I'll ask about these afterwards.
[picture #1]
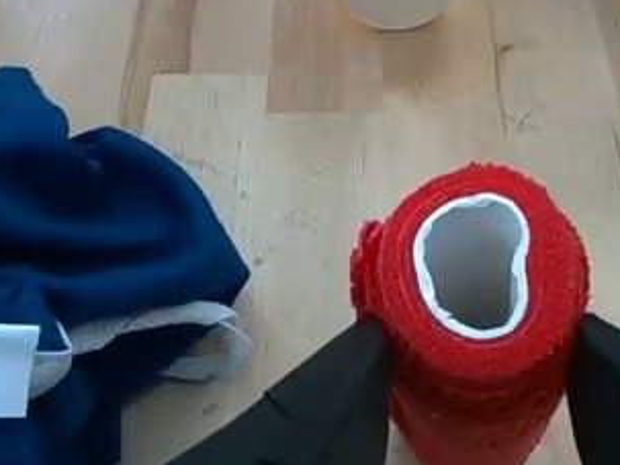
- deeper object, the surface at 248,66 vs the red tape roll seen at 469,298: The surface at 248,66.
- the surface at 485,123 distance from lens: 24 cm.
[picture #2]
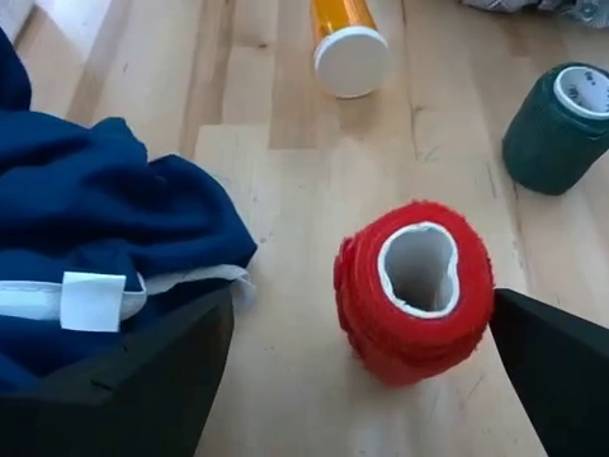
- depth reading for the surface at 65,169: 14 cm.
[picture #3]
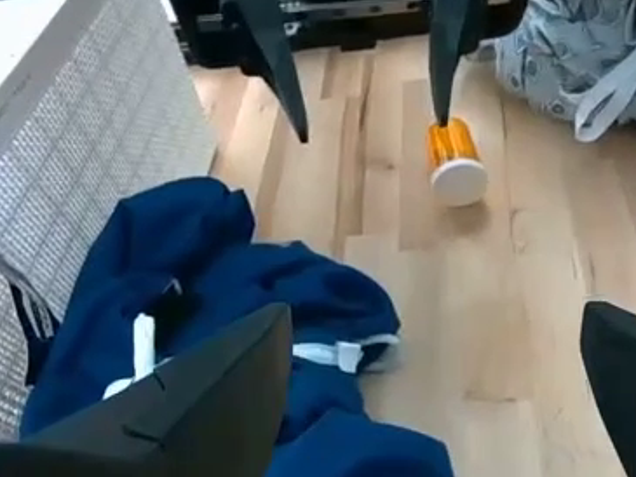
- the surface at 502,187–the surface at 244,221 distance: 22 cm.
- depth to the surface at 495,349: 37 cm.
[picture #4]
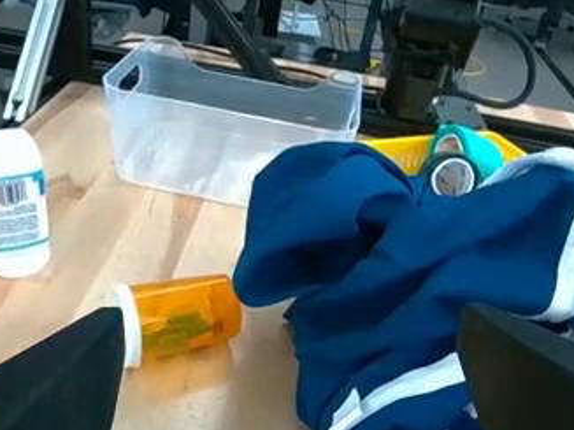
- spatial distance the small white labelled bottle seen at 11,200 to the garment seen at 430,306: 24 cm.
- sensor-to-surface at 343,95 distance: 53 cm.
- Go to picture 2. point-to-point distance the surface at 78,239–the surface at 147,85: 17 cm.
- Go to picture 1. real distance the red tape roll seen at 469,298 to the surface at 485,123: 15 cm.
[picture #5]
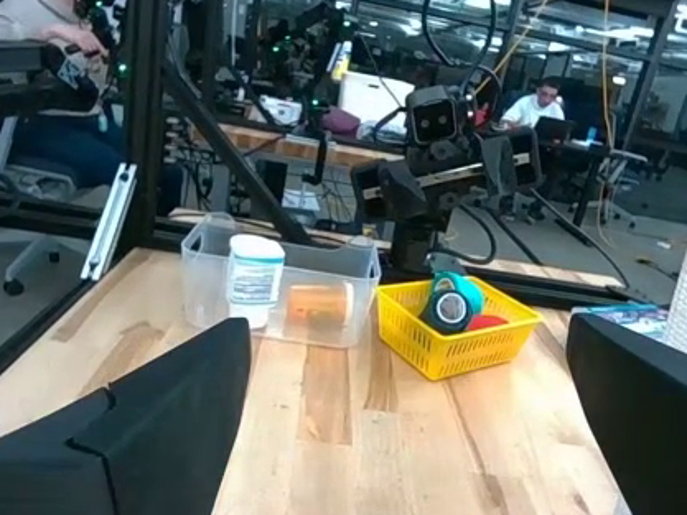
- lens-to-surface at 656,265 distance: 363 cm.
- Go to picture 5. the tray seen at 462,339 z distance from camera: 49 cm.
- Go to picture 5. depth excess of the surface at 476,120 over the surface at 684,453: 50 cm.
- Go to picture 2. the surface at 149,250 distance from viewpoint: 15 cm.
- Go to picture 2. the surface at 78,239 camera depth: 14 cm.
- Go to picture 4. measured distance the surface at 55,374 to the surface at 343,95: 48 cm.
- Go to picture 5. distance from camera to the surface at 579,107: 429 cm.
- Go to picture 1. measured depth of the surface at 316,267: 22 cm.
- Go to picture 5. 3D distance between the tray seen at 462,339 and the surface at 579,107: 441 cm.
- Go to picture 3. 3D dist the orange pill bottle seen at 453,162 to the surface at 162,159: 23 cm.
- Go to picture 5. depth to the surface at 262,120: 179 cm.
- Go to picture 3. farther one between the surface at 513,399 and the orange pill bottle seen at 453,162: The orange pill bottle seen at 453,162.
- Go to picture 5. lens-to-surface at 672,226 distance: 450 cm.
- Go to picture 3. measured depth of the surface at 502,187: 46 cm.
